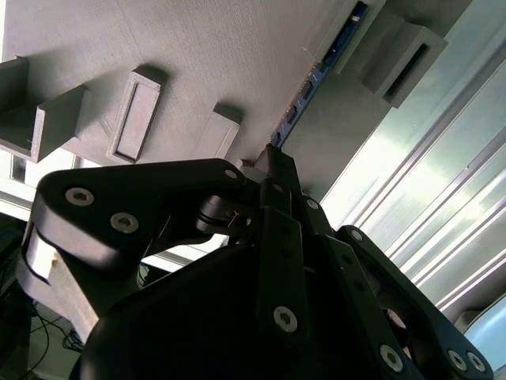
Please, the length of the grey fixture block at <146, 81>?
approximately 0.059 m
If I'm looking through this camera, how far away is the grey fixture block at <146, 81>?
approximately 0.166 m
